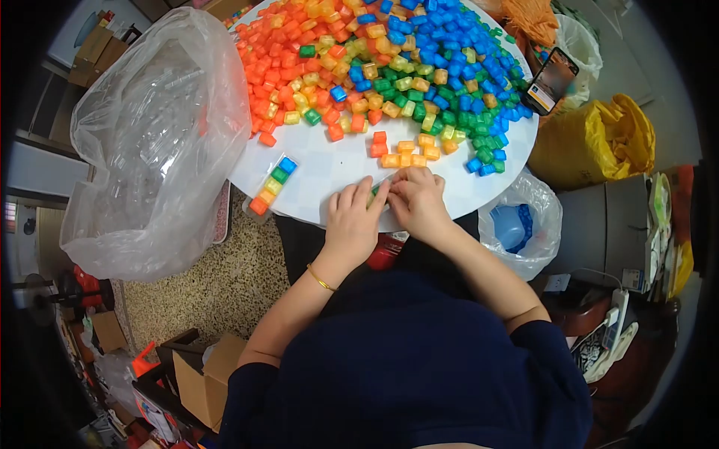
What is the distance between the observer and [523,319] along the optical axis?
23.6 centimetres

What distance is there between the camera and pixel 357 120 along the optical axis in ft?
1.156

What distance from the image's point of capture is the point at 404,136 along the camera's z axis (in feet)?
1.236

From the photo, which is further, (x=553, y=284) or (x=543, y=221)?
(x=553, y=284)

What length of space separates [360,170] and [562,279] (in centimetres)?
94.5

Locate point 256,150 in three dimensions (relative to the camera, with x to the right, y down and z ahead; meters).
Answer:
(-0.186, -0.125, 0.377)

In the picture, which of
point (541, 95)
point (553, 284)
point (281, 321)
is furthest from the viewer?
point (553, 284)

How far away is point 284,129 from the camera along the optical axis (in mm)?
380

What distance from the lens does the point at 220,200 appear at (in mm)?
470

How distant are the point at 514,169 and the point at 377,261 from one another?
1.245 ft

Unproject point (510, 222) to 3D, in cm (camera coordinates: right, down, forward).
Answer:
(55.6, 1.1, 70.8)

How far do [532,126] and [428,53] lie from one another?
30.0 centimetres

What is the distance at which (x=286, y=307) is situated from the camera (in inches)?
11.50

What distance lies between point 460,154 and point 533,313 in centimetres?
29.5

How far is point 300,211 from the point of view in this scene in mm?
367

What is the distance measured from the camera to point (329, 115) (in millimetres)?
370

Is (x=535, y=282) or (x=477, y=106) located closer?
(x=477, y=106)

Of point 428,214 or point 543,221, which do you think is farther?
point 543,221

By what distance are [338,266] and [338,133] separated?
216 mm

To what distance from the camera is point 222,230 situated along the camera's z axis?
473mm

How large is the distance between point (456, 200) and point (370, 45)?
0.300 m

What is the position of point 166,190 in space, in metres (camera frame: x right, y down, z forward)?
(-0.372, -0.056, 0.326)

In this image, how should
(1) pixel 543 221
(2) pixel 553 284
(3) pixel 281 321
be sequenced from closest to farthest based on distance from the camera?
1. (3) pixel 281 321
2. (1) pixel 543 221
3. (2) pixel 553 284
